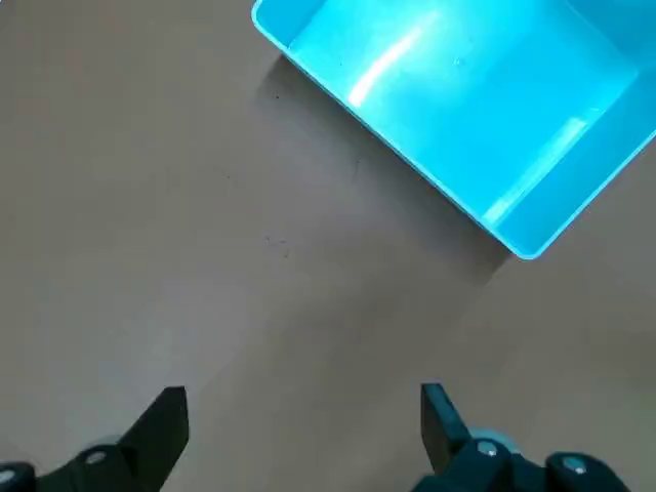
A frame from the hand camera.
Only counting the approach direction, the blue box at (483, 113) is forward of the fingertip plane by 11.4 inches.
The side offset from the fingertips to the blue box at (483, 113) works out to 6.8 inches to the right.
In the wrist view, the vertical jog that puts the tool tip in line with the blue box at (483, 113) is 6.6 inches up.
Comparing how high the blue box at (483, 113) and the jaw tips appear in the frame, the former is higher.
